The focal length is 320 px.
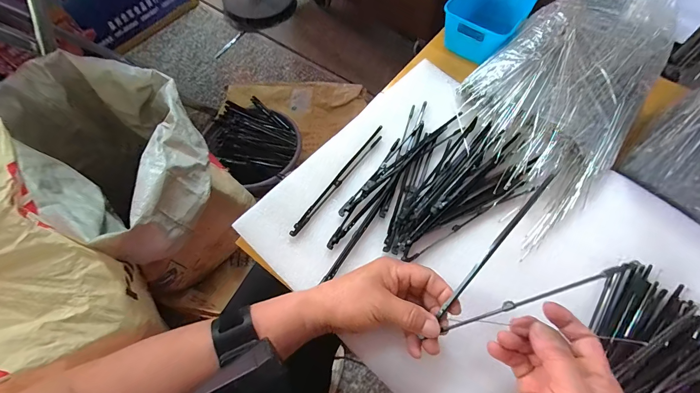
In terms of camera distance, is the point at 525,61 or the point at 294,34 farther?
the point at 294,34

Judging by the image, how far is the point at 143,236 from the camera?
0.45m

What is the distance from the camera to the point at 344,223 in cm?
38.1

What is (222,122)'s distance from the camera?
37.54 inches

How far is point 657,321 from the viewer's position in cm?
32.7

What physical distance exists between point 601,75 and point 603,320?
0.30 metres

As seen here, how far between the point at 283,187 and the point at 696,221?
0.50 metres

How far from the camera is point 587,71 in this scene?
41.7 cm

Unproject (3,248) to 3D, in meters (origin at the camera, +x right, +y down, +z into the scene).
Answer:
(-0.352, 0.053, 0.328)

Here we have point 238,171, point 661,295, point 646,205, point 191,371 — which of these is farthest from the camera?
point 238,171

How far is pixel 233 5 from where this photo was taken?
1282mm

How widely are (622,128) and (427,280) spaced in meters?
0.34

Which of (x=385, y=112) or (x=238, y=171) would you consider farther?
(x=238, y=171)

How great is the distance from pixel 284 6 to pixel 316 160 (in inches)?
47.41

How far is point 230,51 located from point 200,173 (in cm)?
89.8

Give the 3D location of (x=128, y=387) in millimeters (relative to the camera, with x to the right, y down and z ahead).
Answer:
(-182, 157, 264)

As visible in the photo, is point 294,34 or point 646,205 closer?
point 646,205

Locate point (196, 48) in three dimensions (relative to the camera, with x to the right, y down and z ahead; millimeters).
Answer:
(-597, -576, 1253)

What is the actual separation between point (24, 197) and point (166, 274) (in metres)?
0.27

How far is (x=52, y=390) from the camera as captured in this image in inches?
9.81

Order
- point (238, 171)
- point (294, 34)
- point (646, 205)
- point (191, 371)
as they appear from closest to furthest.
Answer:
point (191, 371)
point (646, 205)
point (238, 171)
point (294, 34)

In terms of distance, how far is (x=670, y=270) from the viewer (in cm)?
35.6

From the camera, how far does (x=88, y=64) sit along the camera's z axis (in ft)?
1.93
